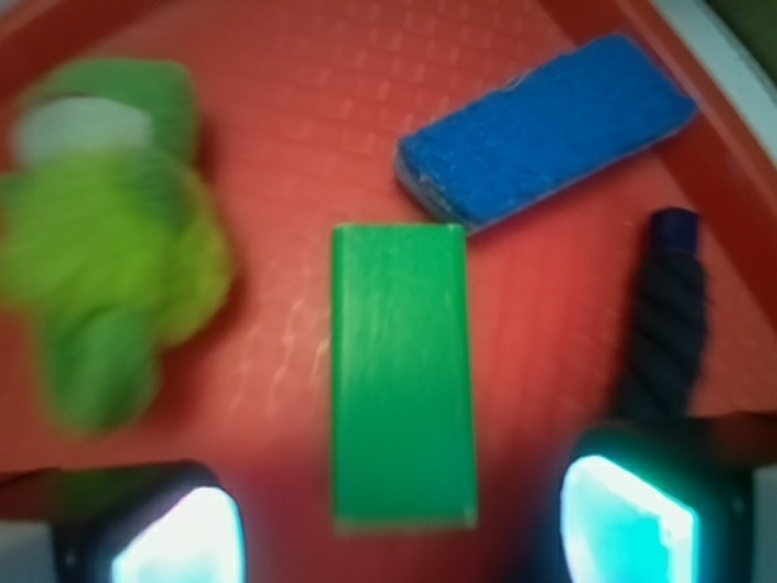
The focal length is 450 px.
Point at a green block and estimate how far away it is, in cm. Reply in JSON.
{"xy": [402, 374], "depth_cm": 9.1}
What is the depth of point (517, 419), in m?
0.106
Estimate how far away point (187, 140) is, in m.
0.089
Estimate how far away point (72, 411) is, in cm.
7.1
